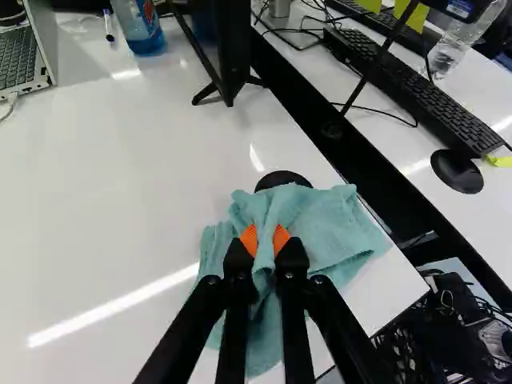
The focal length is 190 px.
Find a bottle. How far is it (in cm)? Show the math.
Position in the image: (142, 27)
Opposite edges: (122, 31), (158, 16)
Apparent size = √((158 - 122)² + (31 - 16)²) = 39 px
Actual size ≈ 8.1 cm
Distance = focal length × actual size / apparent size = 190 × 8.1 / 39 = 39.5 cm
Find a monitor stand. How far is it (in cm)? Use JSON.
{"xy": [230, 84], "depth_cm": 26.9}
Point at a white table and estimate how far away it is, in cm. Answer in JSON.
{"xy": [121, 177], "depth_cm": 26.9}
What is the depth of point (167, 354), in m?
0.085
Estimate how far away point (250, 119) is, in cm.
34.3
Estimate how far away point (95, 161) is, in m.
0.278
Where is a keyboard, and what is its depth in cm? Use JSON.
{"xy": [416, 89], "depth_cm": 36.2}
